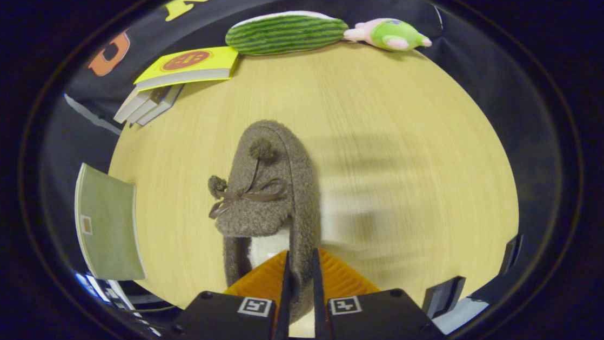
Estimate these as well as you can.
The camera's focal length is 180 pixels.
<question>Which one is more in the foreground, the surface at x=381, y=200 or the light wooden table seen at x=381, y=119?</question>
<answer>Pretty sure it's the surface at x=381, y=200.</answer>
<question>Which one is more in the foreground, the surface at x=341, y=178 or the surface at x=271, y=80?</question>
<answer>Pretty sure it's the surface at x=341, y=178.</answer>
<question>Which one is more in the foreground, the surface at x=377, y=208 or the surface at x=252, y=104?</question>
<answer>Pretty sure it's the surface at x=377, y=208.</answer>
